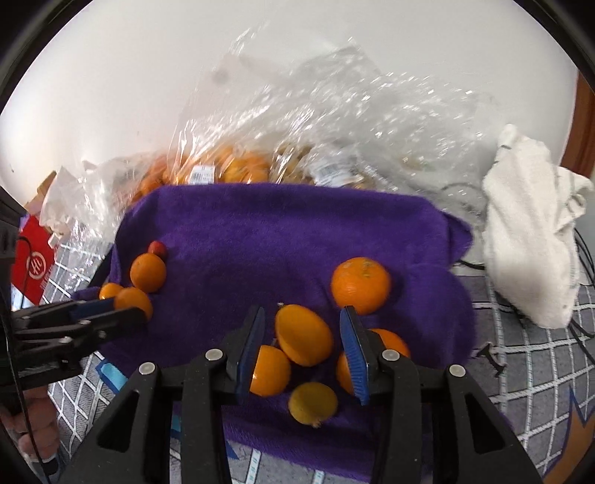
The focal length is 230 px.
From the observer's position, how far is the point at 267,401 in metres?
0.12

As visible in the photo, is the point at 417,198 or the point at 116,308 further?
the point at 417,198

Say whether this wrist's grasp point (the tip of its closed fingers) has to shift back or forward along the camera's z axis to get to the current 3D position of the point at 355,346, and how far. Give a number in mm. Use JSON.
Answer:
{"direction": "back", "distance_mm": 39}

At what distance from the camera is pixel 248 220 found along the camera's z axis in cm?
23.4

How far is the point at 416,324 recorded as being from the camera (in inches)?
5.47

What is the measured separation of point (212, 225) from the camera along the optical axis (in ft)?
0.79

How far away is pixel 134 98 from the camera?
0.28 m

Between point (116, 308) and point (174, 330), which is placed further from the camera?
point (174, 330)

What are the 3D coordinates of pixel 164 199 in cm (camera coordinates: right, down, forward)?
(-17.9, -6.9, 25.1)

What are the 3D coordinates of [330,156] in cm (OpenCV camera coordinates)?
(2.9, -10.1, 22.5)

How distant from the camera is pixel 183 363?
5.73 inches

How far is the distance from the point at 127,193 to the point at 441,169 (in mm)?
443

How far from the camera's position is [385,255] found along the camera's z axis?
0.614 ft

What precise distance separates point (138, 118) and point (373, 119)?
0.44 m

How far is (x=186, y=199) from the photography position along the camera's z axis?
0.24 meters

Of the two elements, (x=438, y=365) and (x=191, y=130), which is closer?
(x=438, y=365)

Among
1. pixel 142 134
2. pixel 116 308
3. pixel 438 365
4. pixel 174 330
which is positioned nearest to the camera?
pixel 438 365

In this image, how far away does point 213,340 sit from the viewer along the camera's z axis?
0.516ft

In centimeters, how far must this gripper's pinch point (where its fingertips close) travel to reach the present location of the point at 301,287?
5.0

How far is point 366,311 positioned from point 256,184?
0.16m

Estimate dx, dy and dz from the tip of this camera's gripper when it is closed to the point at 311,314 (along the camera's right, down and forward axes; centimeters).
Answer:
(0.4, 0.0, 0.7)

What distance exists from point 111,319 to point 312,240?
6.92 inches

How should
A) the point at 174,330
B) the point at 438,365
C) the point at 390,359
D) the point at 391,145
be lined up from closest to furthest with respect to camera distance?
1. the point at 390,359
2. the point at 438,365
3. the point at 174,330
4. the point at 391,145

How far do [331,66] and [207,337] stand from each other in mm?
327

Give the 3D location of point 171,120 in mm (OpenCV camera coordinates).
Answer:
(-240, -244, 318)

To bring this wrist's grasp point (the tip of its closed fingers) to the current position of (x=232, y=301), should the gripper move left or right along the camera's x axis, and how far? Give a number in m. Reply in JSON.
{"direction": "left", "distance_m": 0.058}

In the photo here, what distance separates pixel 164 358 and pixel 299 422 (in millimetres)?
119
